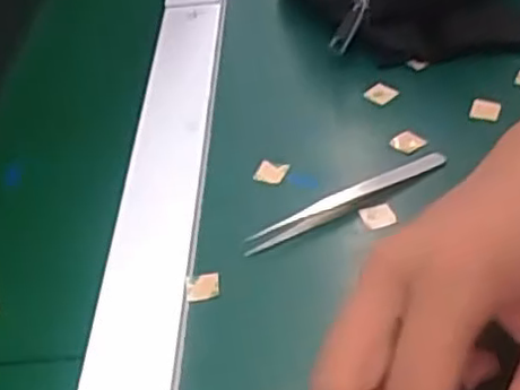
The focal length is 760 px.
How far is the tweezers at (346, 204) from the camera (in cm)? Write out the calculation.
Edge pixels: (245, 245), (445, 158)
True size across the line of sight ≈ 10.8 cm
Apparent size = √((445 - 245)² + (245 - 158)²) = 218 px
Depth = focal length × true size / apparent size = 760 × 10.8 / 218 = 37.7 cm
